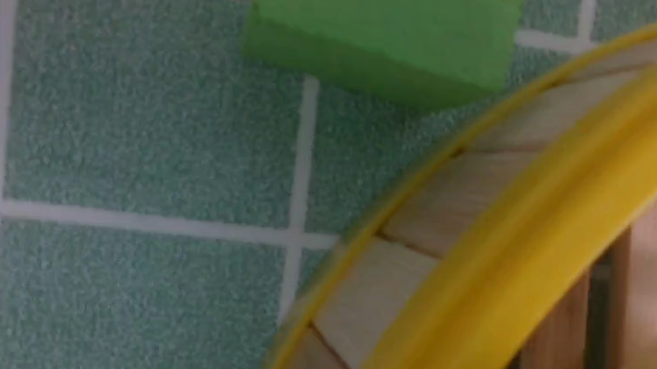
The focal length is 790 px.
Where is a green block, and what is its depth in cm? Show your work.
Pixel: (388, 17)
Opposite edges: (246, 26), (516, 26)
Size in pixels = 516 - 246 = 270 px
True size ~ 3.5 cm
Depth = focal length * true size / size in pixels = 790 * 3.5 / 270 = 10.2 cm
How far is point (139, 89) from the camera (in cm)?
12.7
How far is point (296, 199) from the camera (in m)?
0.134
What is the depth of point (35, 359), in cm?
12.7
